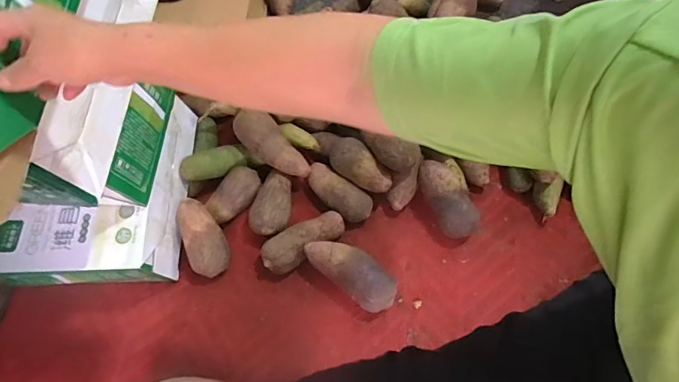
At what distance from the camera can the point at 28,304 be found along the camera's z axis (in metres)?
0.875

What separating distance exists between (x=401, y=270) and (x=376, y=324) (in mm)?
113

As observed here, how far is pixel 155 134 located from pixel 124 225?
0.161 metres

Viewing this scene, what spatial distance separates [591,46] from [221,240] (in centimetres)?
72.4

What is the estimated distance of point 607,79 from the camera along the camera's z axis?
8.14 inches

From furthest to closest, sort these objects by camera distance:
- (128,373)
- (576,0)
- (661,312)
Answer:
(576,0)
(128,373)
(661,312)

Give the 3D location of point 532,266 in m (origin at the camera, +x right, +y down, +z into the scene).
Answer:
(0.360, 0.140, 0.825)

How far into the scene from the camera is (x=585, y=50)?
21.3 centimetres

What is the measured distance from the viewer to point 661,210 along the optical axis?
210 mm

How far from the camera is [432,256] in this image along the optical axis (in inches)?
33.74

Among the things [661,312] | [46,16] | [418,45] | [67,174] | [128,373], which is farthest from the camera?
[128,373]

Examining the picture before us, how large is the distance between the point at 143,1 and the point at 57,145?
0.278m

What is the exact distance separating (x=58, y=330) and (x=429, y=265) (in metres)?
0.703

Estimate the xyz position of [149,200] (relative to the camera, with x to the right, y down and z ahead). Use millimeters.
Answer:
(-323, 16, 756)

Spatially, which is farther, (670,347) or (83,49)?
(83,49)

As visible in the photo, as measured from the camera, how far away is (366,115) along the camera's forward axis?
0.334 metres

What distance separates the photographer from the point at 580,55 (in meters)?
0.214

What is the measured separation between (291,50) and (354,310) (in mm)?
590

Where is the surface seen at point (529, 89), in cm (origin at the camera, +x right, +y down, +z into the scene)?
(10.3, -5.5, 24.1)

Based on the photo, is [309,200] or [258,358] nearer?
[258,358]

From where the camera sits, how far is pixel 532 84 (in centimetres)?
24.0

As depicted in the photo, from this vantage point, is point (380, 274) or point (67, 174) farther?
point (380, 274)

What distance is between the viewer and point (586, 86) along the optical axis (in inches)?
8.41
